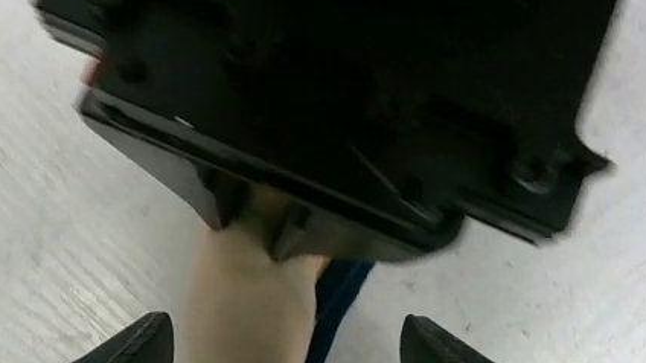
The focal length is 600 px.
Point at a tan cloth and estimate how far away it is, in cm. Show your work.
Position in the image: (250, 316)
Opposite edges: (192, 282), (315, 308)
Apparent size = √((315 − 192)² + (308 − 282)²) = 126 px
Real size ≈ 3.6 cm
Depth = focal length × real size / apparent size = 600 × 3.6 / 126 = 17.1 cm
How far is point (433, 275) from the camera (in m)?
0.196
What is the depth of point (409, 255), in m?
0.097
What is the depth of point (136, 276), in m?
0.188
